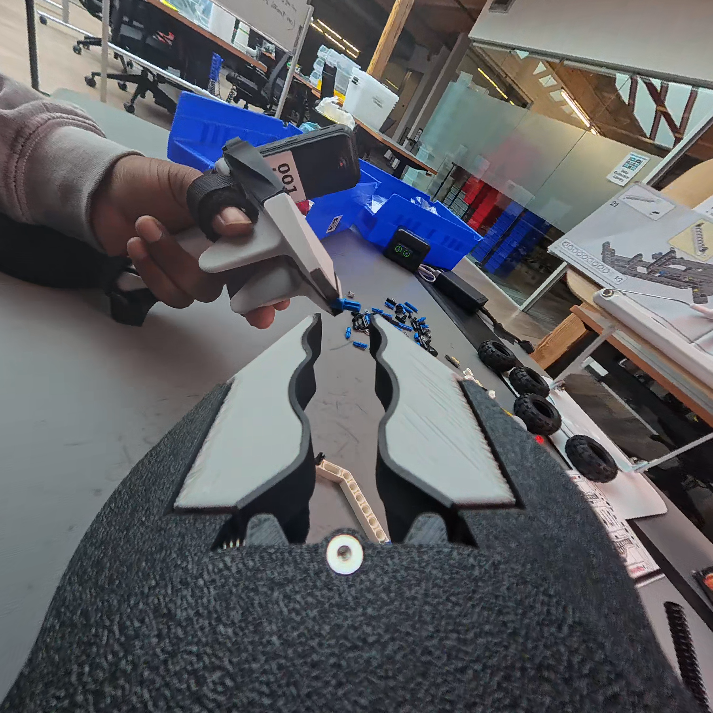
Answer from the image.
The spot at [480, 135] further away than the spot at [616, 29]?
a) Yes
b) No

a

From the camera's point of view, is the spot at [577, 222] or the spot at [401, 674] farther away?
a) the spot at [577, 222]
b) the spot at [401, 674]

a

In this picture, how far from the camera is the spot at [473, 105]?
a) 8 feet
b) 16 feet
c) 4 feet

b

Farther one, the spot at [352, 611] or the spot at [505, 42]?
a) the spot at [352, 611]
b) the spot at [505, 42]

b

